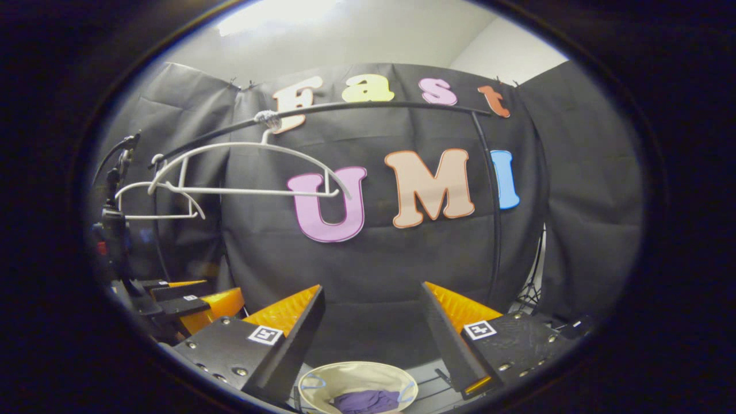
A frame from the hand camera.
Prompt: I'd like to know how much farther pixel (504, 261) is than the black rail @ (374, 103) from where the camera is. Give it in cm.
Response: approximately 30.4 cm

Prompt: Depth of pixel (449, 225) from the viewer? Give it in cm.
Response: approximately 63.3 cm

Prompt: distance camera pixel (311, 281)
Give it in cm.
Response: approximately 62.3 cm

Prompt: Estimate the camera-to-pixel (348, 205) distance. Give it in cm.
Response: approximately 64.4 cm

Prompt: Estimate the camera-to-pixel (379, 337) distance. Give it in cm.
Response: approximately 60.2 cm

